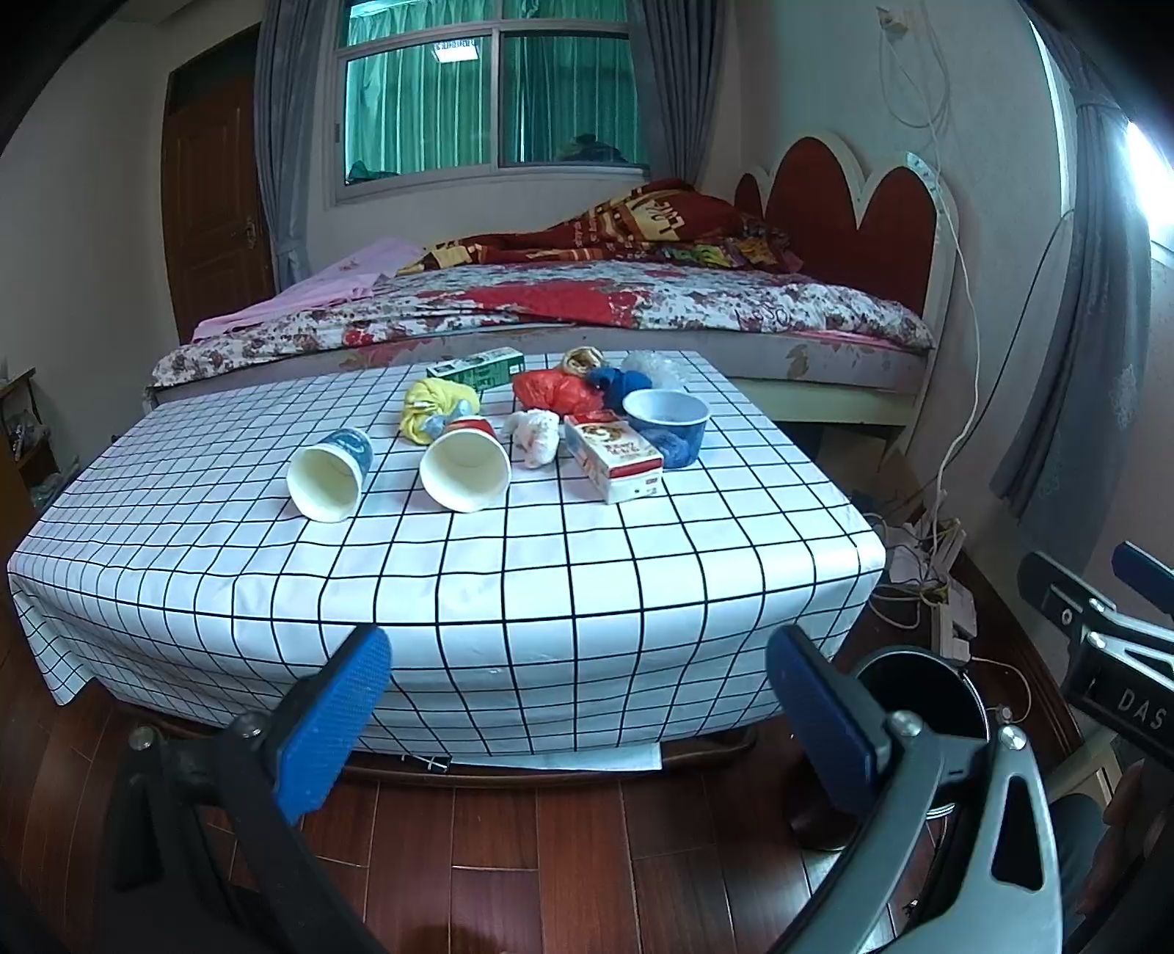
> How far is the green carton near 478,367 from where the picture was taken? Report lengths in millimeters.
Approx. 577 millimeters
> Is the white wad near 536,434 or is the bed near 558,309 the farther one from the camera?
The bed
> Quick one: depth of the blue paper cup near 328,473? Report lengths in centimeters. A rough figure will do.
Approx. 35 centimeters
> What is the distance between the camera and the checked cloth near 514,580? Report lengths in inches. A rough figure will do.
Approx. 12 inches
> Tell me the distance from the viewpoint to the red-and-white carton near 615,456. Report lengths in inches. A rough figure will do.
Approx. 14 inches
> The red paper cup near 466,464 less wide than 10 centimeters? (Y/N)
Y
